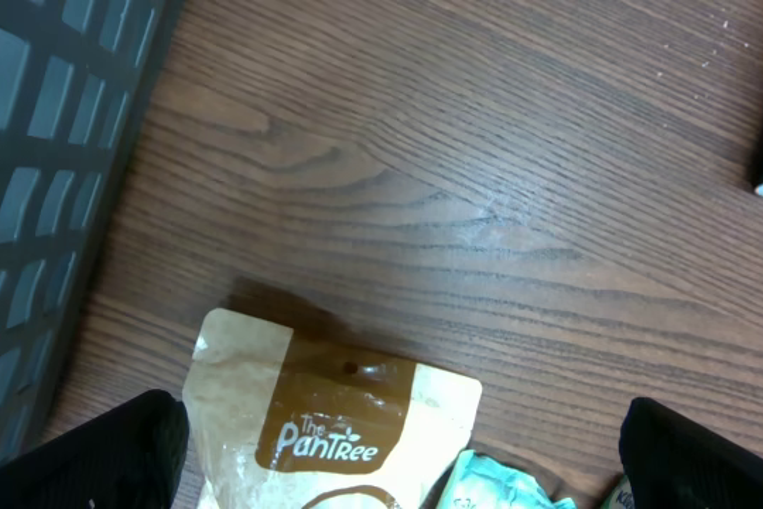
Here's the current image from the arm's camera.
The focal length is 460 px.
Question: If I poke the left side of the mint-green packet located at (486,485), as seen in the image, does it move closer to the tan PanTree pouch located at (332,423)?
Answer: no

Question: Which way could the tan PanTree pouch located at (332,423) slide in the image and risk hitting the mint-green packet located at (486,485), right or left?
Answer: right

